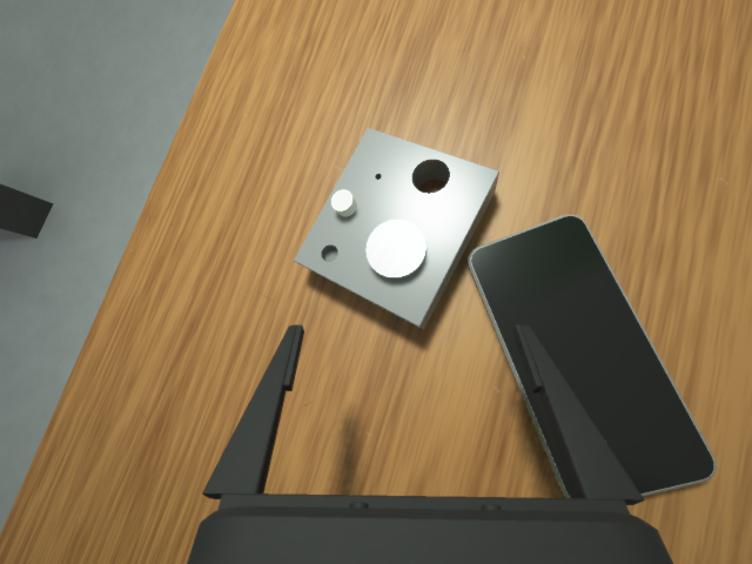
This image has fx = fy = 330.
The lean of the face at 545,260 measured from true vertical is 90 deg.
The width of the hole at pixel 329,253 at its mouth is 1.2 centimeters.
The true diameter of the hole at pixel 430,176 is 2.4 centimeters.
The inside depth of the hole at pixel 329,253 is 0.7 centimeters.
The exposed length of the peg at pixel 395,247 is 0.7 centimeters.
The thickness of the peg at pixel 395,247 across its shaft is 3.6 centimeters.
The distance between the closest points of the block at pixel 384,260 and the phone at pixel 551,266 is 0.5 centimeters.
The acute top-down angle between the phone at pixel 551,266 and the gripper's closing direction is 72 deg.
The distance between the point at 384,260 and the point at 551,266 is 10.0 centimeters.
